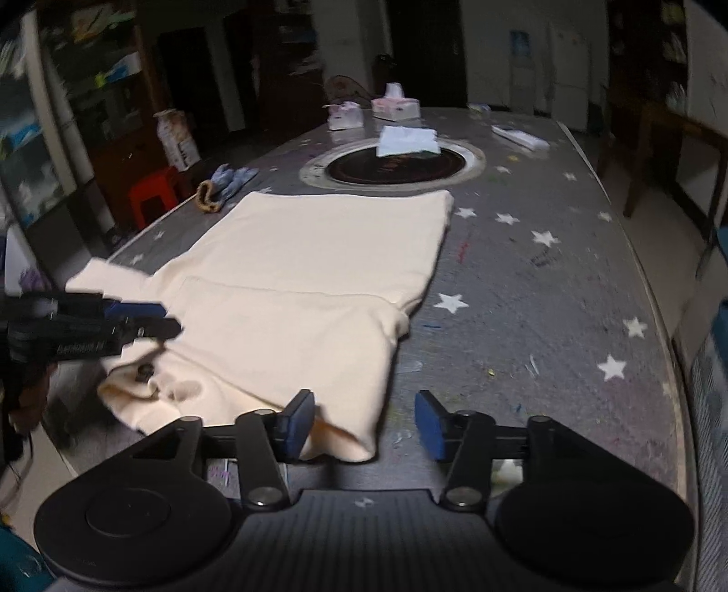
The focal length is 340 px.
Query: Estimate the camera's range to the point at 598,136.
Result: 3119 millimetres
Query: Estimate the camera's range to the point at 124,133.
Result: 1632 millimetres
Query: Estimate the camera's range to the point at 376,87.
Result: 3626 millimetres
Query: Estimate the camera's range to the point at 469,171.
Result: 460 millimetres
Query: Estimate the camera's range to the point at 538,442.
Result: 74 millimetres
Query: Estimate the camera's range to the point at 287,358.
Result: 213 millimetres
